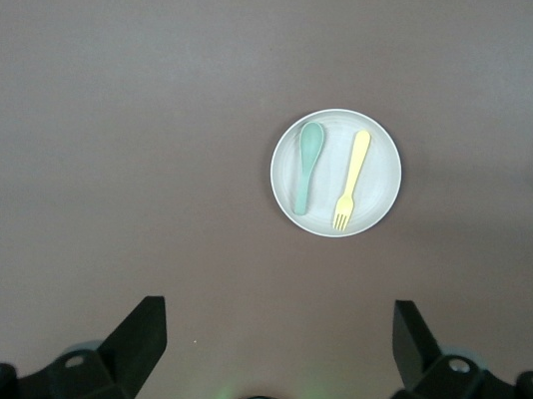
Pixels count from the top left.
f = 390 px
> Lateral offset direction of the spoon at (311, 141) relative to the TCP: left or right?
right
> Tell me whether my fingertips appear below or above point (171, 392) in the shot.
above
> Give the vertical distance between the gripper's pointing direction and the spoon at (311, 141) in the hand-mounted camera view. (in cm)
7.7 cm up
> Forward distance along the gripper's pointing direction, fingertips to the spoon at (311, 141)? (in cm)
~44.1 cm
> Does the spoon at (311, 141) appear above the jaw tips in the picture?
yes
